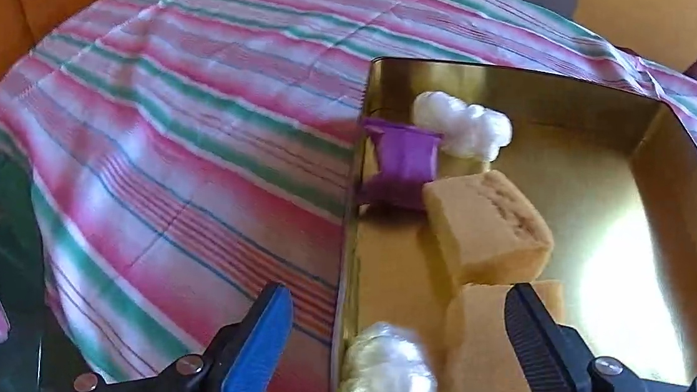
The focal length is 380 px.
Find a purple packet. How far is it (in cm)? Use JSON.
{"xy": [407, 150], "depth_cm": 23.9}
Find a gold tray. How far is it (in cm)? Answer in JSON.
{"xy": [653, 263], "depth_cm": 23.8}
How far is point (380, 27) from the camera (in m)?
0.41
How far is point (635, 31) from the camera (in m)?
0.80
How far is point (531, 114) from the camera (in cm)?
31.4
